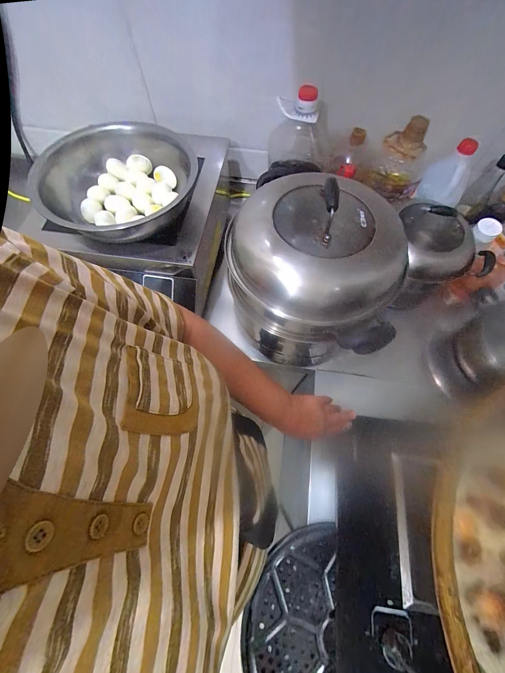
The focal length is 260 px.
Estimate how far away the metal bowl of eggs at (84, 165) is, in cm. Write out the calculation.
Endpoints: (27, 180), (196, 180)
Real size ≈ 35.6 cm
Size in the image = 196 - 27 = 169 px
Distance = focal length * real size / size in the image = 260 * 35.6 / 169 = 54.8 cm
